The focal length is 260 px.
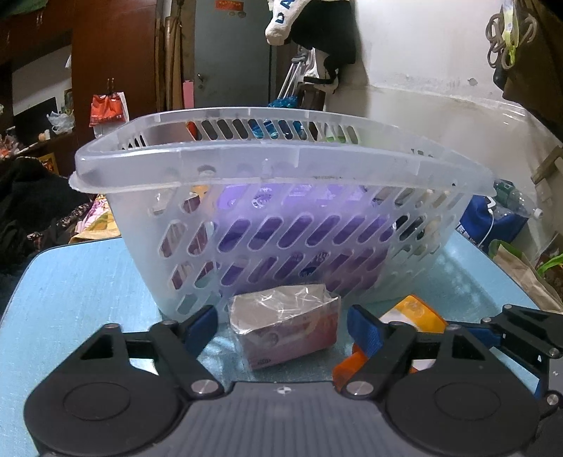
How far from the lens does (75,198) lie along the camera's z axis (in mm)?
898

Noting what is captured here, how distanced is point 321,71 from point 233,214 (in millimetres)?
1342

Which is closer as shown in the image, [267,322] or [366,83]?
[267,322]

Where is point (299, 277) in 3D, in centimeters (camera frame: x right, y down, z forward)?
(1.1, 1.7, 16.4)

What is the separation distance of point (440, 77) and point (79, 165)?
3.329ft

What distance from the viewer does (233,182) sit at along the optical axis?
10.4cm

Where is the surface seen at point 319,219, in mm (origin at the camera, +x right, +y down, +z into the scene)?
(20, -16, 137)

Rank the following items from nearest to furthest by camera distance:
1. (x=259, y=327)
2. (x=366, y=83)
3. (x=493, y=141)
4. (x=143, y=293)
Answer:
1. (x=259, y=327)
2. (x=143, y=293)
3. (x=493, y=141)
4. (x=366, y=83)

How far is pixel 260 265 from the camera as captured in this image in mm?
150

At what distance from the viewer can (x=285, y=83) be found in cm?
159.5

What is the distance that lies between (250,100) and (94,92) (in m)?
1.500

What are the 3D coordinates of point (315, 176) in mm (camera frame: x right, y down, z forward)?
(14, -31, 108)

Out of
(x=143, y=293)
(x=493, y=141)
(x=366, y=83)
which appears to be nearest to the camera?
(x=143, y=293)

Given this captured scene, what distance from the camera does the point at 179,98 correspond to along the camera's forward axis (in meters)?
2.038

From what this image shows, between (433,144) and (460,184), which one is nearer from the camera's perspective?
(460,184)

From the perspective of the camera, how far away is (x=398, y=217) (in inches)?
5.86

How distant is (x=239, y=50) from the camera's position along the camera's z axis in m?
1.933

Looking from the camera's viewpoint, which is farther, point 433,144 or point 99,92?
point 99,92

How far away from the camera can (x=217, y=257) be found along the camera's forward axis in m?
0.139

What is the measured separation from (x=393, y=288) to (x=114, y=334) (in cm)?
19.7

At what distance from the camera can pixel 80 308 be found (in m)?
0.176

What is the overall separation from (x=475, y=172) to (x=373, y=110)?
1115 millimetres

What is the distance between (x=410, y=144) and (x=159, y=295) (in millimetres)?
263
